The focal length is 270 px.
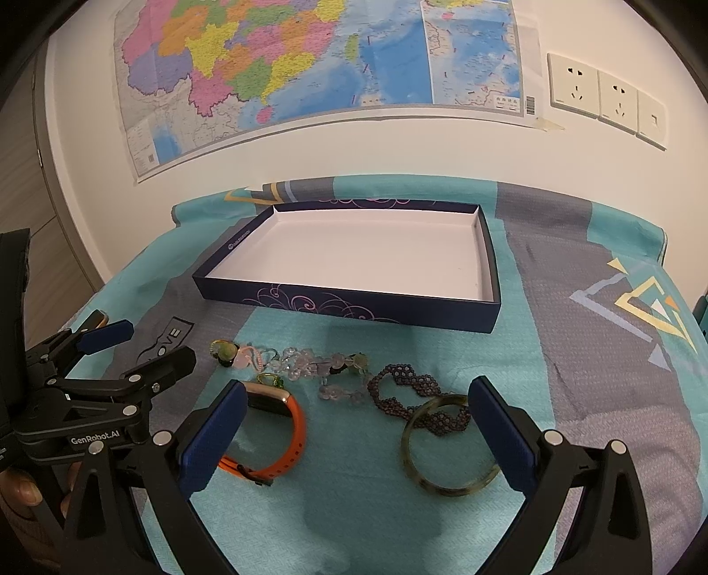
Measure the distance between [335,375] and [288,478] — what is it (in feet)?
0.258

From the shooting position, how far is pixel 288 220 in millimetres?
388

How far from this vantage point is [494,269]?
0.205m

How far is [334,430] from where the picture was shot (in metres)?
0.154

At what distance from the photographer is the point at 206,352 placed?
8.52 inches

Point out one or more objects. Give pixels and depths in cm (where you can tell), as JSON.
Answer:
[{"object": "pale pink ring", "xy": [252, 357]}, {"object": "round green stone ring", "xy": [225, 352]}, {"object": "dark purple woven bead bracelet", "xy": [409, 383]}, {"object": "shallow dark blue cardboard box", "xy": [354, 305], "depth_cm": 21.3}, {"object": "orange silicone wristband", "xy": [283, 438], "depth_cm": 15.2}, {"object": "clear crystal bead bracelet", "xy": [305, 365]}]

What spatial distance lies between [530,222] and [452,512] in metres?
0.396

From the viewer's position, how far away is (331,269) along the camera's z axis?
0.280 m

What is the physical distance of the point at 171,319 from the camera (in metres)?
0.256

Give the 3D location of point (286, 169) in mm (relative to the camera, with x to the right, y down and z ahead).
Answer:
(-123, -242, 427)

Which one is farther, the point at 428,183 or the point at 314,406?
the point at 428,183

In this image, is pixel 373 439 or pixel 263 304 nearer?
pixel 373 439

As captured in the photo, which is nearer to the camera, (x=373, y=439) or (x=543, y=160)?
(x=373, y=439)

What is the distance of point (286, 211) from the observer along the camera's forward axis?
1.258 ft

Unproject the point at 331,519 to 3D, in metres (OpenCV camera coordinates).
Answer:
(-0.013, 0.115, 0.112)

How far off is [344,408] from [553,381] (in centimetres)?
14.8

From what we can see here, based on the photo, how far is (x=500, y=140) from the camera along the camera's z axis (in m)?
0.298

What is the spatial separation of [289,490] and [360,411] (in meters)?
0.067
